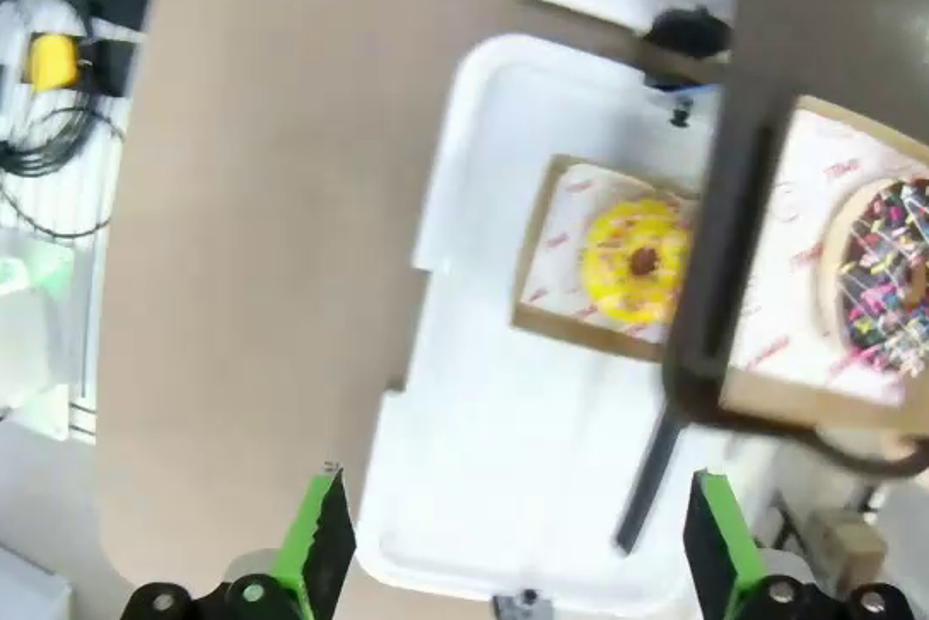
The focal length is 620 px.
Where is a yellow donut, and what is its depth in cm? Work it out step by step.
Pixel: (637, 243)
Opposite edges: (619, 320), (647, 198)
Apparent span = sqrt((647 - 619)^2 + (320 - 198)^2) = 125 px
Real span ≈ 9.2 cm
Depth = focal length * real span / apparent span = 620 * 9.2 / 125 = 45.6 cm
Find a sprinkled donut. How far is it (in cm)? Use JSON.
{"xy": [907, 277], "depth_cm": 23.9}
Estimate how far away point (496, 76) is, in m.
0.421
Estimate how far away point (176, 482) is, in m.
0.504
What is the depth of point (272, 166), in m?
0.441
